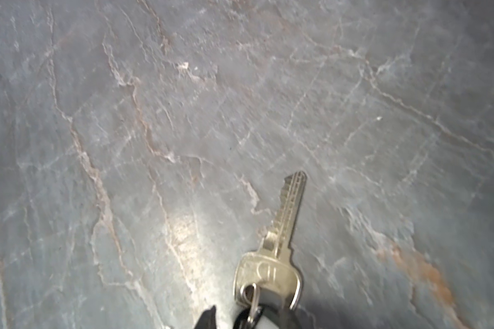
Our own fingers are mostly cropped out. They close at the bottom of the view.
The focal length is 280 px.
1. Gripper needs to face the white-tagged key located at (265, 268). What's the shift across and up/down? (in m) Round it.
right 0.01 m, up 0.01 m
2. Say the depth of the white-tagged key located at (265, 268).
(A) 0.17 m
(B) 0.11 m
(B)
